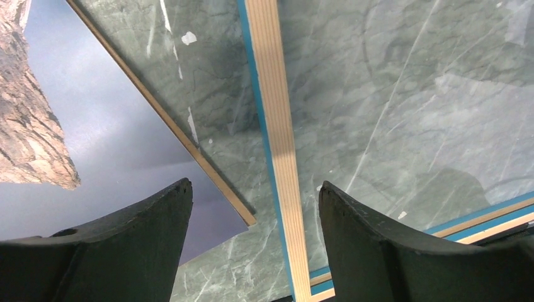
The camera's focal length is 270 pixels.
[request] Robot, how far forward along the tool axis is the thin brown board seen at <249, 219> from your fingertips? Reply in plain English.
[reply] The thin brown board seen at <249, 219> lies ahead of the gripper tips, along the gripper axis, by 9mm.
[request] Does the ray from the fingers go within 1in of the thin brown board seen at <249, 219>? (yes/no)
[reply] No
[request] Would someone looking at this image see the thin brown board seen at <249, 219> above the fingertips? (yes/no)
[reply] No.
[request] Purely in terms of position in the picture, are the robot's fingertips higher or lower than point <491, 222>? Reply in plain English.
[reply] The robot's fingertips are higher in the picture.
